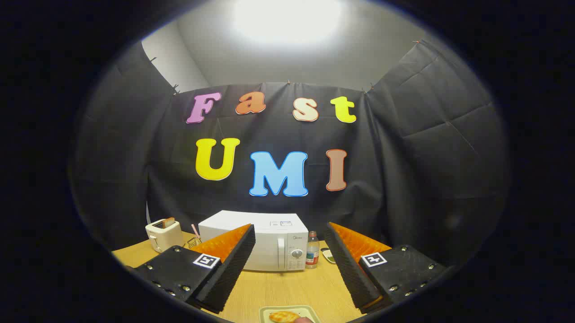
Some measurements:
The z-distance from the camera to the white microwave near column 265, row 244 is 43 centimetres.
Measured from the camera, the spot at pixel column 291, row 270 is 46 centimetres away.
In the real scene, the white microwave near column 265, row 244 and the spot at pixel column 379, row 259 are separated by 46 centimetres, point to point.
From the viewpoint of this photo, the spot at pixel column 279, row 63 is 166 centimetres away.
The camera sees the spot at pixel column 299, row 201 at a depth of 84 centimetres.
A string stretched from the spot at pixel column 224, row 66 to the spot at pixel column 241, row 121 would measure 186 centimetres.
